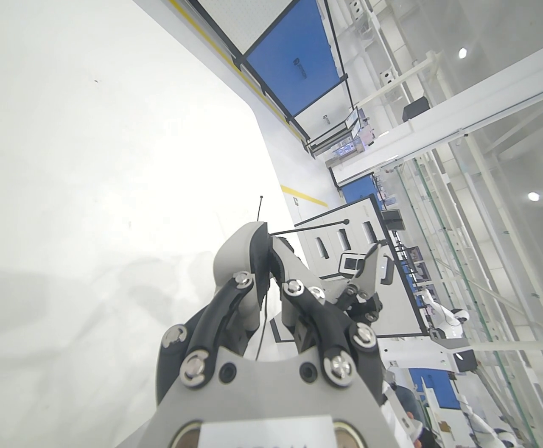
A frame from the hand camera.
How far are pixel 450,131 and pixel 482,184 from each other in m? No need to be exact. 1.4 m
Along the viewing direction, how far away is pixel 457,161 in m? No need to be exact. 3.5 m
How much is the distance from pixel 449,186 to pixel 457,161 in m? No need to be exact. 0.5 m
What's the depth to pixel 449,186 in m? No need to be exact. 3.7 m
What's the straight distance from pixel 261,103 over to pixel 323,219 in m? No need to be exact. 2.0 m
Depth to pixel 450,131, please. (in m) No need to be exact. 2.8 m
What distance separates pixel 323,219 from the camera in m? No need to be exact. 1.0 m
